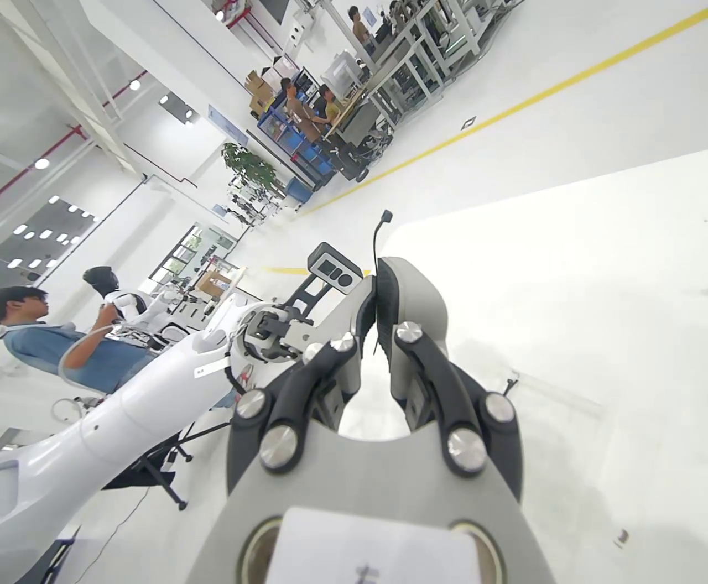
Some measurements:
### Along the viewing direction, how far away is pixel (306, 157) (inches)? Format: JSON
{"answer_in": 192.2}

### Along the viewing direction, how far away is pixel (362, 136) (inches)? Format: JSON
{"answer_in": 151.9}

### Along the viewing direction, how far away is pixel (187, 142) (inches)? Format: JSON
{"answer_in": 228.0}

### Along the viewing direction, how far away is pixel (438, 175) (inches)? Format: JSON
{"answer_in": 84.8}

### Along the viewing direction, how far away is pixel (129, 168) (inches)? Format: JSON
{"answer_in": 219.5}

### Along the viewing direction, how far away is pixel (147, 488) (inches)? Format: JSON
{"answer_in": 109.4}

